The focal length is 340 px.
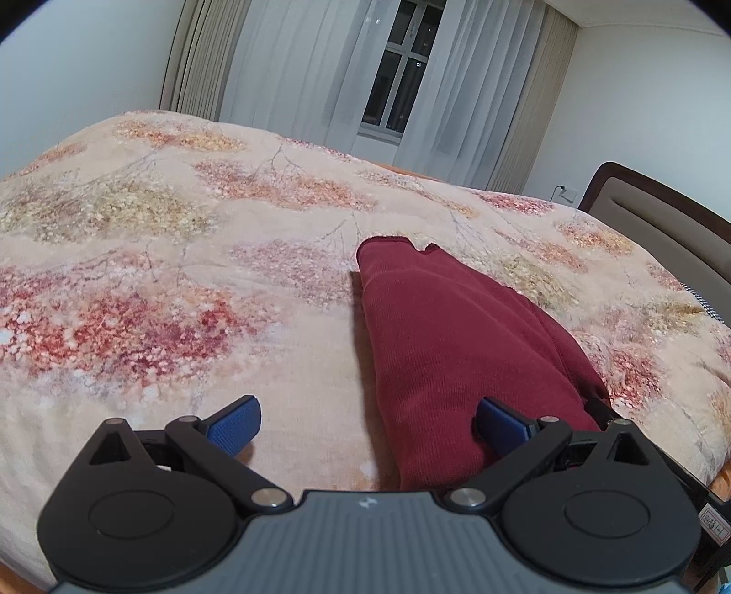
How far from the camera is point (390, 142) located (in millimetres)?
2631

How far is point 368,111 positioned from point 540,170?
69.01 inches

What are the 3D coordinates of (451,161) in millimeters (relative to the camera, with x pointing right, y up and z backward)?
(710, 1319, -2623)

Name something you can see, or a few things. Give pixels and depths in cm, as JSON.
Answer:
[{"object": "bed", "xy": [182, 273], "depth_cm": 25.8}]

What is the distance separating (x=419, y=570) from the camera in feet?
0.137

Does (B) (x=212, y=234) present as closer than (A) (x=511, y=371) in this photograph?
No

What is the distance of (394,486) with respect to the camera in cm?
16.0

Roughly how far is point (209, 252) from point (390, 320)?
7.93 inches

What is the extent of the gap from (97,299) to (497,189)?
3.125 m

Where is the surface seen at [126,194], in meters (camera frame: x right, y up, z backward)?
(-0.300, 0.151, -0.323)

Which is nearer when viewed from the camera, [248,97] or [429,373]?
[429,373]

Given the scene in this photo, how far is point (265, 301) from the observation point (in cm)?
26.0

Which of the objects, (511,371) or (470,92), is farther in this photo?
(470,92)

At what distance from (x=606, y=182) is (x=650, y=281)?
1399 millimetres

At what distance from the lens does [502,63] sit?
2098mm

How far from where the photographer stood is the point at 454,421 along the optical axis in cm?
14.1

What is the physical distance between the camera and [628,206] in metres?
1.437

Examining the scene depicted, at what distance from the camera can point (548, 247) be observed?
67.7 centimetres
